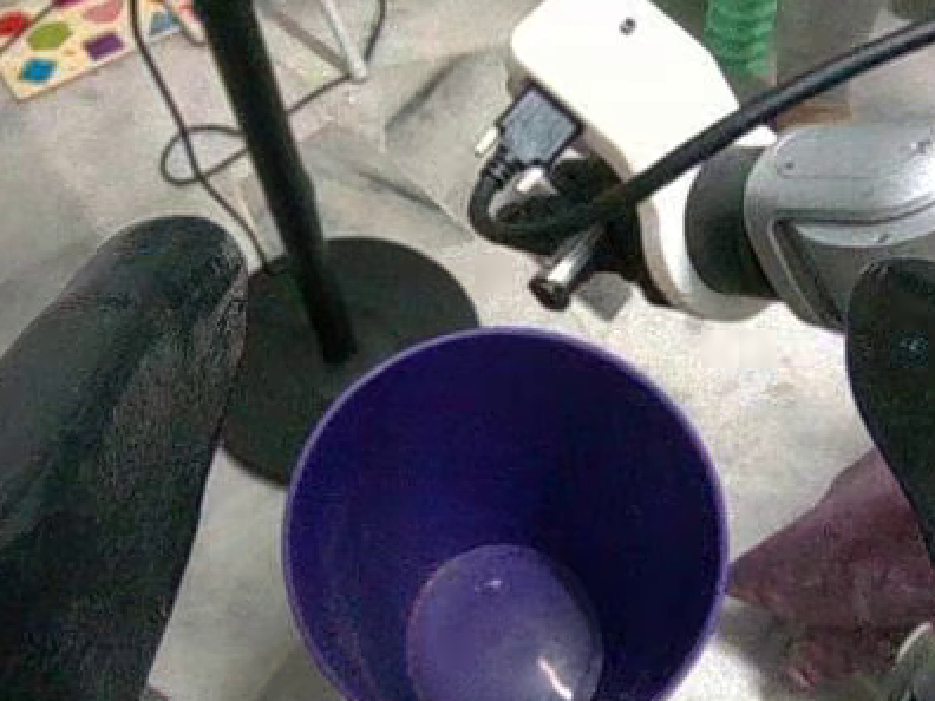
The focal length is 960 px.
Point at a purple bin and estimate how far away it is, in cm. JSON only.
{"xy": [508, 518], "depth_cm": 81.4}
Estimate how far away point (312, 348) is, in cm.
95.0
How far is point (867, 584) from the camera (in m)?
0.646
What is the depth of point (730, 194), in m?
0.273
